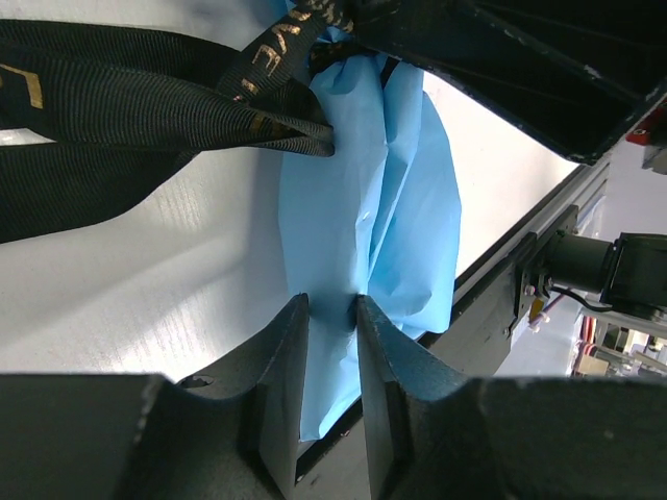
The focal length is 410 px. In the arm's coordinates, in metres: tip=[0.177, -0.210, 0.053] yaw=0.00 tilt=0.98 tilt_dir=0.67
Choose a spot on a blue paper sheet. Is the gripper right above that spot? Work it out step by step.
Blue paper sheet: pixel (371, 213)
Going straight down, the gripper lands at: (331, 303)
Gap right in the image ≈ 0.012 m
Gap up in the image ≈ 0.033 m
Image right, in the arm's axes = (cos(yaw), sin(yaw)) = (cos(0.00), sin(0.00)) = (1.000, 0.000)
Image up, in the arm's axes = (-sin(yaw), cos(yaw)) = (0.000, 1.000)
Move = gap right * image right + gap up * image up = 0.012 * (1.000, 0.000) + 0.033 * (0.000, 1.000) = (0.012, 0.033) m
New position = tip + move = (0.177, -0.210) + (0.012, 0.033) = (0.189, -0.177) m
Length of the move = sqrt(0.012^2 + 0.033^2) = 0.035 m
Lined up (within 0.02 m)? 0.035 >= 0.02, so no
